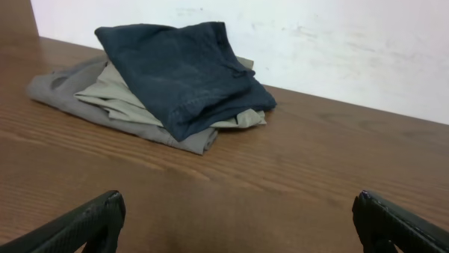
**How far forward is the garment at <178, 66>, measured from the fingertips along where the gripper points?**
~36.1 cm

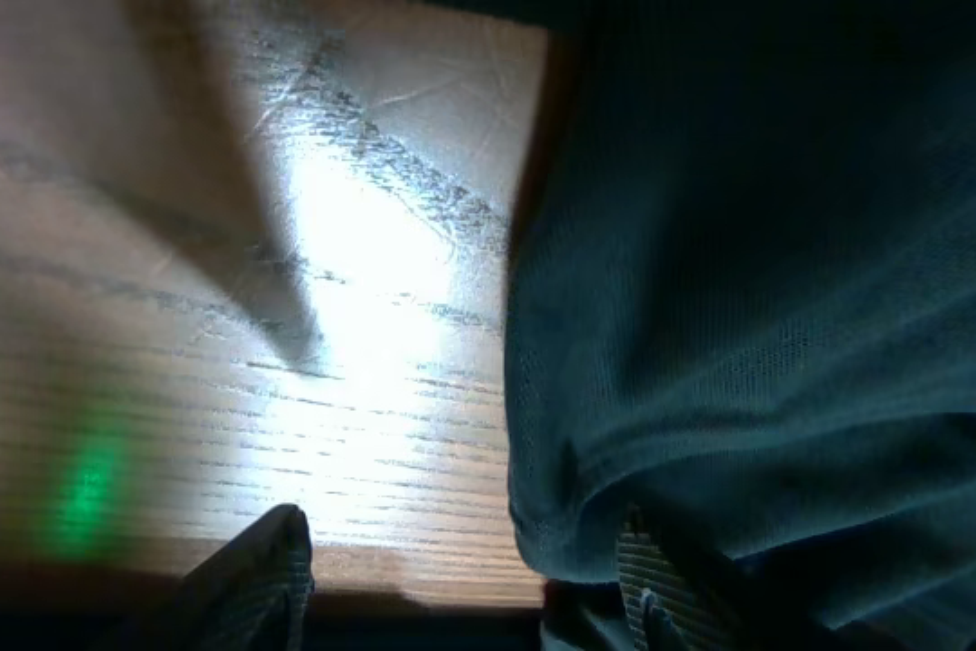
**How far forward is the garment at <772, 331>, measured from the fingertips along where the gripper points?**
~1.6 cm

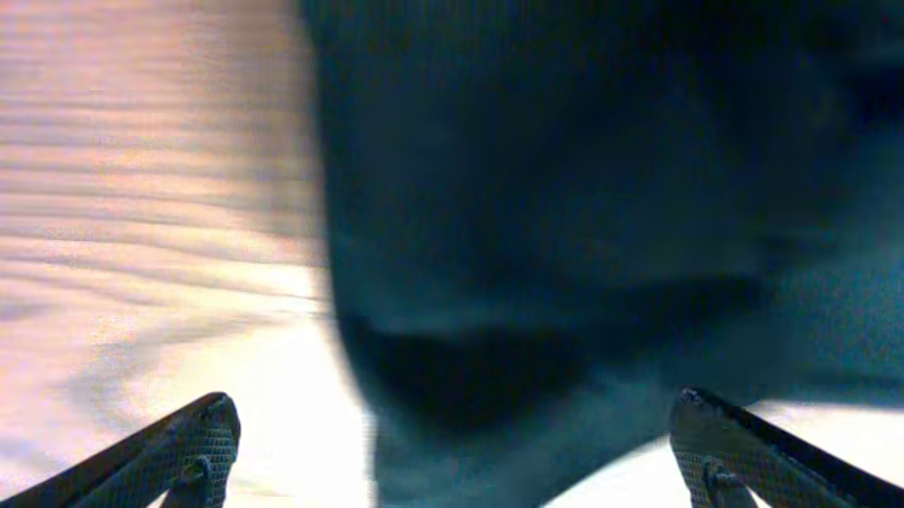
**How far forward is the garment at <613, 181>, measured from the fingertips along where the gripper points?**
~3.7 cm

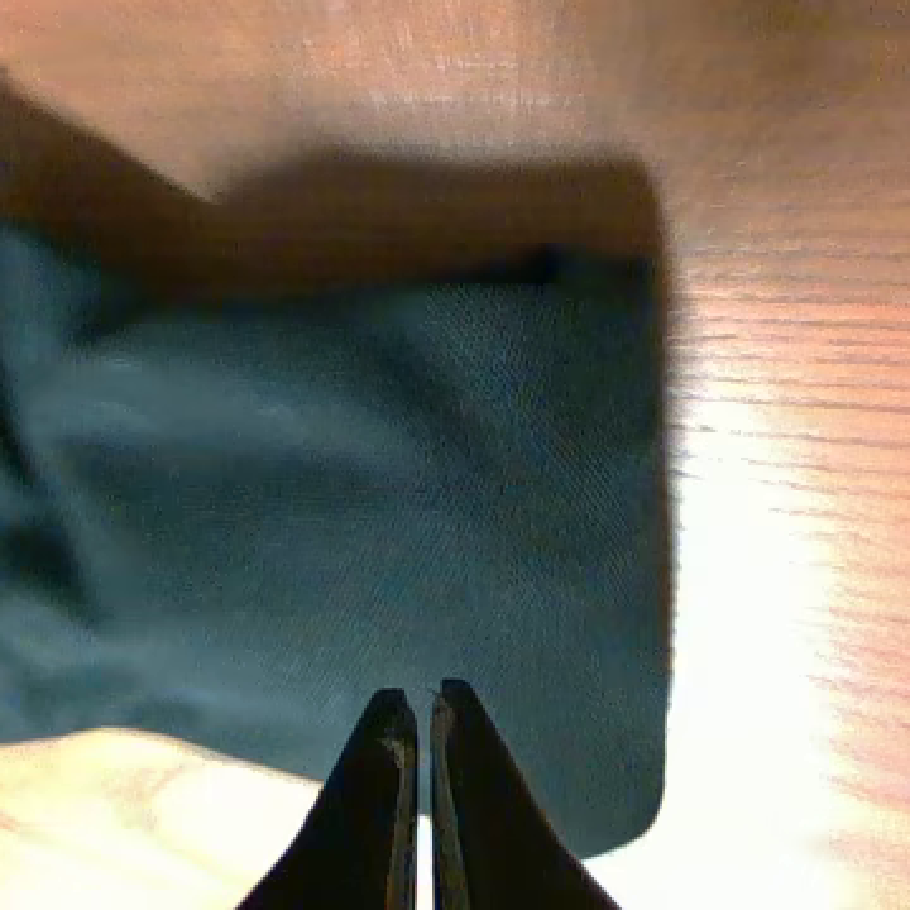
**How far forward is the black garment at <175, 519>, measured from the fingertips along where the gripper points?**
~6.8 cm

